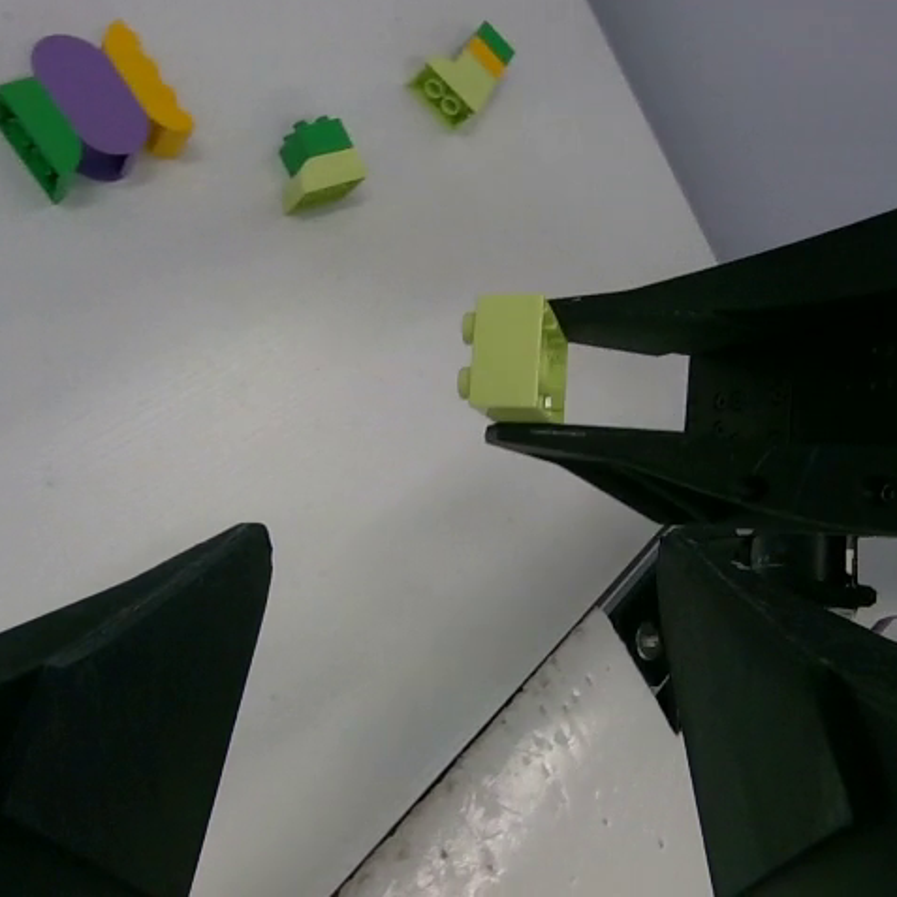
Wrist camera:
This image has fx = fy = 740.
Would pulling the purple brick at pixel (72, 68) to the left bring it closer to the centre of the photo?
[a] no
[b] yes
[a]
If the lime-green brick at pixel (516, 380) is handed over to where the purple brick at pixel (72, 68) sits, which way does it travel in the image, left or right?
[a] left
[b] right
[a]
